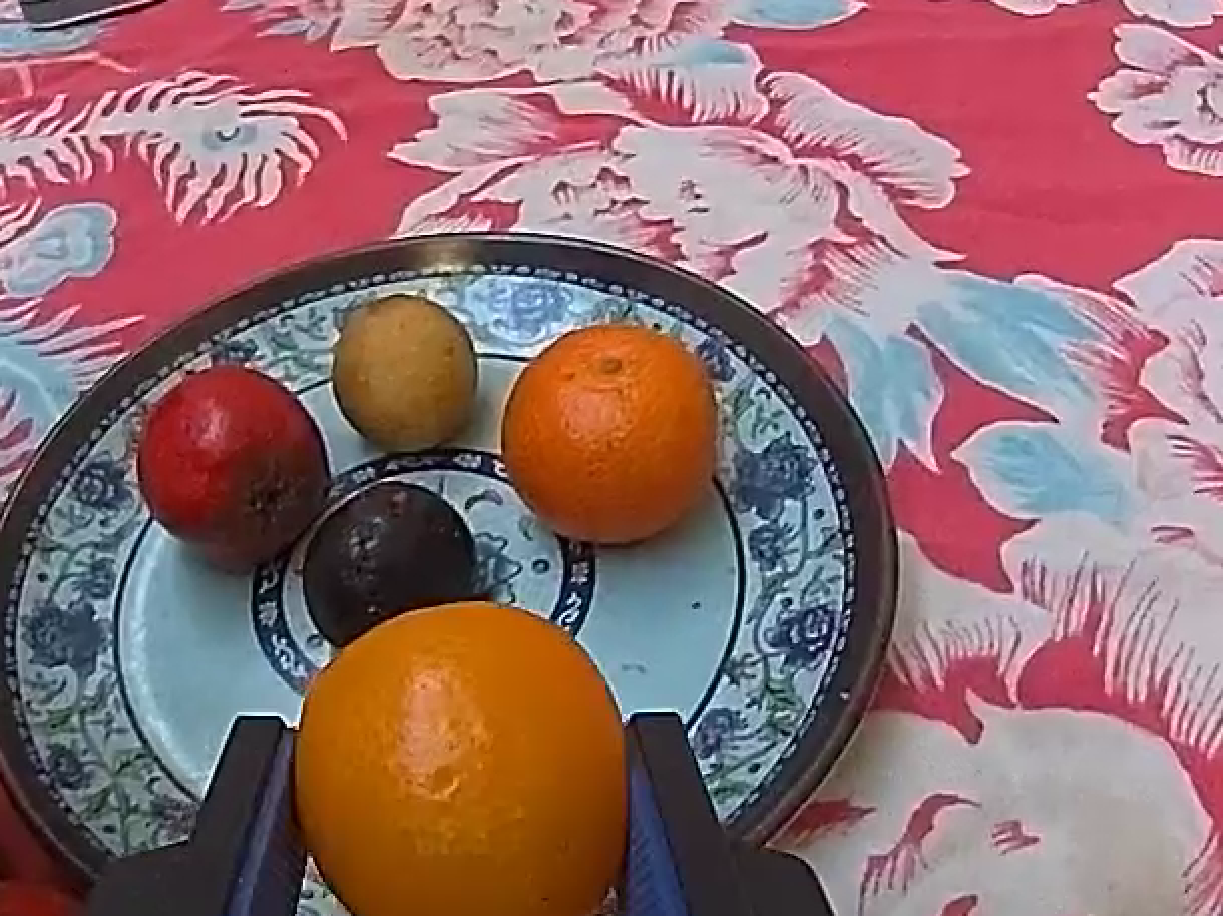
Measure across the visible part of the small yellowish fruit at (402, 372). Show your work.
Physical span ≈ 2.5 cm
Opposite edges: (331, 372), (478, 372)
Span in pixels = 478 - 331 = 147 px
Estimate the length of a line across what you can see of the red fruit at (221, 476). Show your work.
Physical span ≈ 3.0 cm
Opposite edges: (168, 530), (297, 401)
Span in pixels = √((297 - 168)² + (530 - 401)²) = 182 px
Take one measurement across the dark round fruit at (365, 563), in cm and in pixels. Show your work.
Physical span ≈ 2.7 cm
Opposite edges: (301, 587), (467, 527)
Span in pixels = √((467 - 301)² + (587 - 527)²) = 177 px
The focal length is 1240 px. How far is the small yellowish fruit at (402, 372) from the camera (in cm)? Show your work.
Distance = focal length · physical span / span in pixels = 1240 · 2.5 / 147 = 21.1 cm
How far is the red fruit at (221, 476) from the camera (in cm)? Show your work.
Distance = focal length · physical span / span in pixels = 1240 · 3.0 / 182 = 20.4 cm
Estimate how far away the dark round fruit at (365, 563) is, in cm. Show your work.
Distance = focal length · physical span / span in pixels = 1240 · 2.7 / 177 = 18.9 cm
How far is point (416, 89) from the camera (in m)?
0.323
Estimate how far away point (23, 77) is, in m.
0.360
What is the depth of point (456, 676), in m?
0.109
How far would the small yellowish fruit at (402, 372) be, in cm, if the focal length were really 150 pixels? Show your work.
Distance = focal length · physical span / span in pixels = 150 · 2.5 / 147 = 2.6 cm
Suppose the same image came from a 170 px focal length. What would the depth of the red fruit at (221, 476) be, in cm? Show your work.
Distance = focal length · physical span / span in pixels = 170 · 3.0 / 182 = 2.8 cm
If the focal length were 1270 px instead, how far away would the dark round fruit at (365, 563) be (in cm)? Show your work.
Distance = focal length · physical span / span in pixels = 1270 · 2.7 / 177 = 19.4 cm
